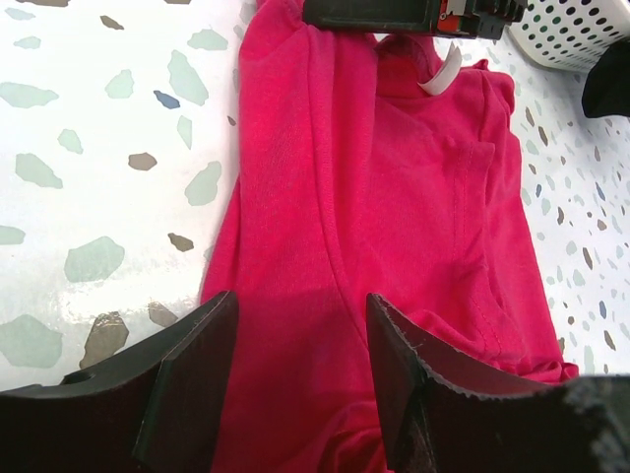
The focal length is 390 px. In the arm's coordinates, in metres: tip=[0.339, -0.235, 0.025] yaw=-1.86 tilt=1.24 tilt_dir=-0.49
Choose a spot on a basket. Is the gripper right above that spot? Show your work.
Basket: pixel (565, 34)
Going straight down, the gripper lands at: (294, 304)
Offset right in the image ≈ 0.252 m
Offset up in the image ≈ 0.262 m
Image right, in the arm's axes = (cos(yaw), sin(yaw)) = (cos(-1.86), sin(-1.86)) = (-0.285, -0.958)
Image up, in the arm's axes = (-sin(yaw), cos(yaw)) = (0.958, -0.285)
Move = offset right × image right + offset up × image up = 0.252 × (-0.285, -0.958) + 0.262 × (0.958, -0.285) = (0.179, -0.316) m
Goal = tip + move = (0.339, -0.235) + (0.179, -0.316) = (0.518, -0.551) m
Distance to move = √(0.179² + (-0.316)²) = 0.363 m
Lined up (within 0.02 m)? 0.363 ≥ 0.02, so no
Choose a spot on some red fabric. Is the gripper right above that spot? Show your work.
Red fabric: pixel (377, 186)
Going straight down, the gripper lands at: (294, 304)
Offset right in the image ≈ 0.053 m
Offset up in the image ≈ 0.071 m
Image right, in the arm's axes = (cos(yaw), sin(yaw)) = (cos(-1.86), sin(-1.86)) = (-0.285, -0.958)
Image up, in the arm's axes = (-sin(yaw), cos(yaw)) = (0.958, -0.285)
Move = offset right × image right + offset up × image up = 0.053 × (-0.285, -0.958) + 0.071 × (0.958, -0.285) = (0.053, -0.071) m
Goal = tip + move = (0.339, -0.235) + (0.053, -0.071) = (0.392, -0.306) m
Distance to move = √(0.053² + (-0.071)²) = 0.089 m
Lined up (within 0.02 m)? 0.089 ≥ 0.02, so no
